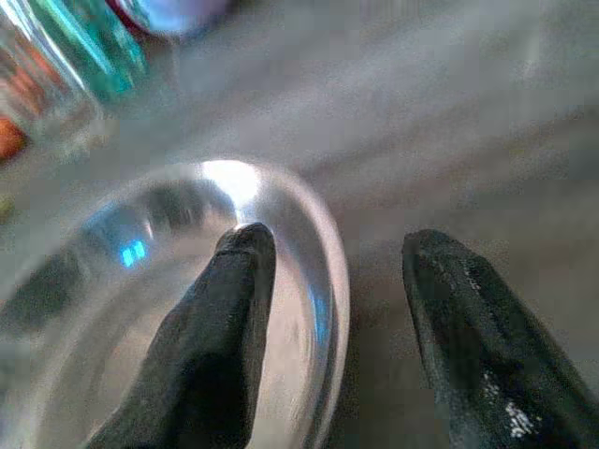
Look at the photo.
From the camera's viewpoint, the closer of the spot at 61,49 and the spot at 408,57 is the spot at 408,57.
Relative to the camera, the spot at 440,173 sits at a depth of 5.5 in.
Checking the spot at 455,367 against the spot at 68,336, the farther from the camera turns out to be the spot at 68,336.
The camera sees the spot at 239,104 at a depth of 9.6 in.
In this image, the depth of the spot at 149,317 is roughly 7.0 in.
